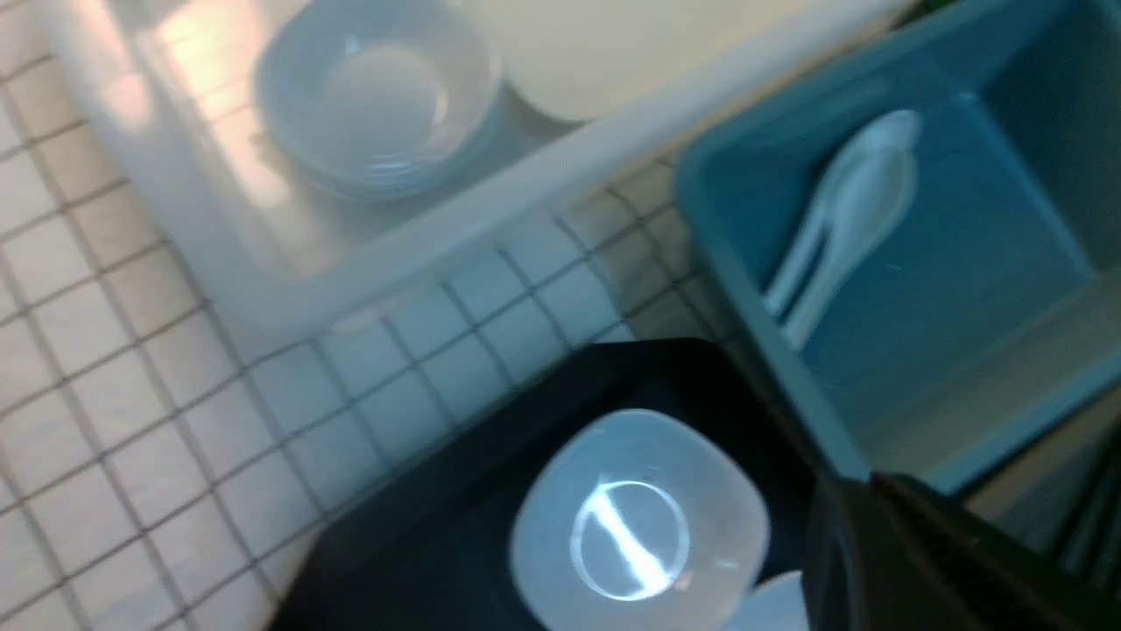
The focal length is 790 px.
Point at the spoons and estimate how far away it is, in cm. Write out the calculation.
Location: (840, 218)
Endpoints: (812, 197), (877, 246)
Size in the image = sqrt((877 - 812)^2 + (246 - 197)^2) = 81 px
Actual size ≈ 5.0 cm
Distance = focal length * actual size / size in the image = 790 * 5.0 / 81 = 48.8 cm
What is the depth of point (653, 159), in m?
0.506
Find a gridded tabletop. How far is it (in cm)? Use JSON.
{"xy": [130, 395], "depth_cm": 42.8}
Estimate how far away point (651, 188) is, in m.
0.500
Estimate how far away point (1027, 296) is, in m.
0.523
